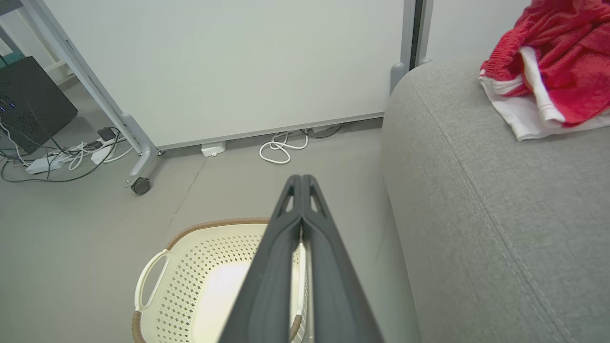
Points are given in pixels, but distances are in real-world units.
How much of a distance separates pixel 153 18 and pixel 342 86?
568mm

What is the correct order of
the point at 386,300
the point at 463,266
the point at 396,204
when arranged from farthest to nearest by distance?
the point at 386,300
the point at 396,204
the point at 463,266

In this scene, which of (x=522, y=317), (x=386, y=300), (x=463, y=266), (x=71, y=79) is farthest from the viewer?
(x=71, y=79)

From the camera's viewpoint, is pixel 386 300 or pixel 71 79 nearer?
pixel 386 300

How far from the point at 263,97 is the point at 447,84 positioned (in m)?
0.567

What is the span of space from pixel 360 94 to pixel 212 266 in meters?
0.658

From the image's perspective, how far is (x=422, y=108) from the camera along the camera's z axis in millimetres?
344

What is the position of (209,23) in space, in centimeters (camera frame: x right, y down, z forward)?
(-25.4, -40.1, 62.3)

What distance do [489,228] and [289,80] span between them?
2.175 ft

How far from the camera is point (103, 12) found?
0.604 meters

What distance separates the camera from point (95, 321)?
1.764 ft

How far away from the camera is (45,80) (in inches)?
60.19

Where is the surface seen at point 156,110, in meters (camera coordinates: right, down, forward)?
(-0.519, -0.213, 0.818)

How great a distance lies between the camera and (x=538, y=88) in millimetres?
215

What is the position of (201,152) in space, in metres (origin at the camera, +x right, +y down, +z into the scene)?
(-0.426, -0.074, 0.982)

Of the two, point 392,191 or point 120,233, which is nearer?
point 392,191

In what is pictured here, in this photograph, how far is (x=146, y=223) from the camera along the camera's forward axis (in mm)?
745

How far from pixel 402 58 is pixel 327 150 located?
14.45 inches

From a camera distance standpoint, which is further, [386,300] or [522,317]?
[386,300]

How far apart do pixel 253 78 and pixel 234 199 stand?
1.274 ft

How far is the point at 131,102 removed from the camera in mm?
799

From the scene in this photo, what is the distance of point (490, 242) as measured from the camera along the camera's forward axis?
192 millimetres

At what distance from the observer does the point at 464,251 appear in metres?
0.211
